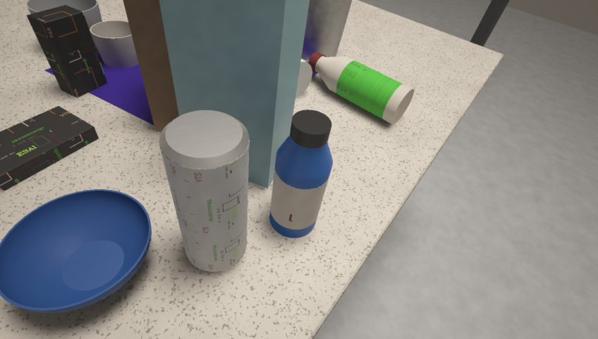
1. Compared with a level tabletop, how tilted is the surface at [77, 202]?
Approx. 70 degrees.
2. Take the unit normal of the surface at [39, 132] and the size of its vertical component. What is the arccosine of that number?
Approx. 0 degrees.
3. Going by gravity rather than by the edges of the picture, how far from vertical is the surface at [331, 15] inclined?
Approx. 2 degrees.
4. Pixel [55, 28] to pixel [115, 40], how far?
Approx. 89 millimeters.
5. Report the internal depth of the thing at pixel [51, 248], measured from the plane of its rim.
Approx. 36 millimeters.
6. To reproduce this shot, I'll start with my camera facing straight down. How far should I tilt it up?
Approx. 45 degrees.
